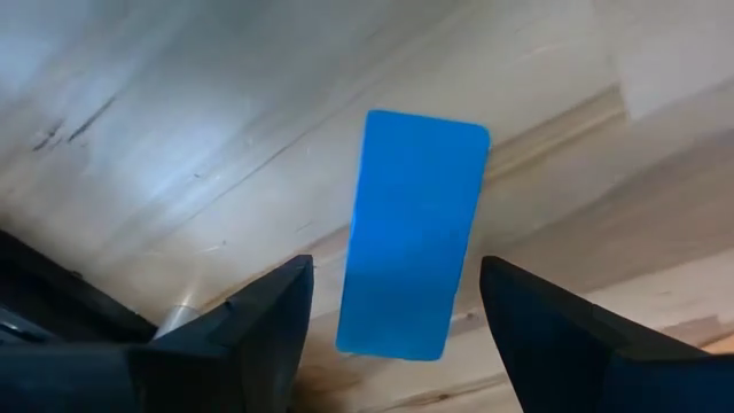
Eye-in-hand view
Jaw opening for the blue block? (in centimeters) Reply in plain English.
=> My estimate is 3.0cm.
